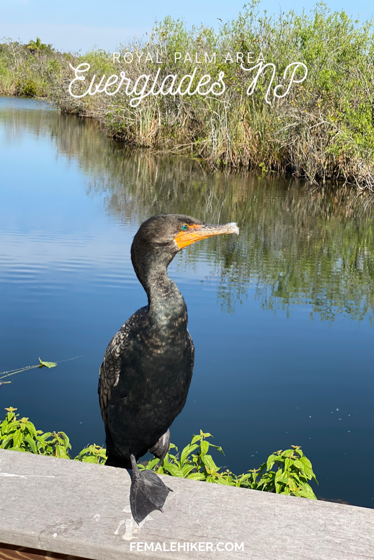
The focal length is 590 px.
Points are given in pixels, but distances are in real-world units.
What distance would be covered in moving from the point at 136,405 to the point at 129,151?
55.6 feet

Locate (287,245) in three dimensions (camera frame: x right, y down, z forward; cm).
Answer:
(156, -54, 918)

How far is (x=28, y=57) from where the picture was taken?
162ft

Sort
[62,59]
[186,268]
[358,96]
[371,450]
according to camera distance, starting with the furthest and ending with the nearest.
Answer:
[62,59] > [358,96] > [186,268] > [371,450]

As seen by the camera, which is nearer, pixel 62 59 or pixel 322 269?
pixel 322 269

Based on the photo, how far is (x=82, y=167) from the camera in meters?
14.9

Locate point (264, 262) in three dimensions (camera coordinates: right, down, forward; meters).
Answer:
(1.07, -0.23, 8.09)

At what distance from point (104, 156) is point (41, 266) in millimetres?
10263

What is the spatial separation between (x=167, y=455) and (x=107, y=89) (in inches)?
807

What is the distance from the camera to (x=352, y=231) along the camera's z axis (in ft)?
33.5

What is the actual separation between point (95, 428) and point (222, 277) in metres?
3.64

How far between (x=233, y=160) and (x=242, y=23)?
3495mm

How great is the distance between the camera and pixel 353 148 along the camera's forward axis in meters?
13.5

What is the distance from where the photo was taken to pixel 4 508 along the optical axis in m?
1.73

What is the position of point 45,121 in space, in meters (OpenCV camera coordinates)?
(-6.18, -6.92, 25.72)

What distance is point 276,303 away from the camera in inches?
258

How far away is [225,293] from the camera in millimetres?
6668

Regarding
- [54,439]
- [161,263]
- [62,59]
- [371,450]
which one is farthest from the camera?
[62,59]

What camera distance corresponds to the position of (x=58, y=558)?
169 centimetres

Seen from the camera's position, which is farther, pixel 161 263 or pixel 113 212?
pixel 113 212

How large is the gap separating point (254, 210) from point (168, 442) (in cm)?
909

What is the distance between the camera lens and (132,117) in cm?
1917

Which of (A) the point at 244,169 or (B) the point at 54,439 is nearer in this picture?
(B) the point at 54,439
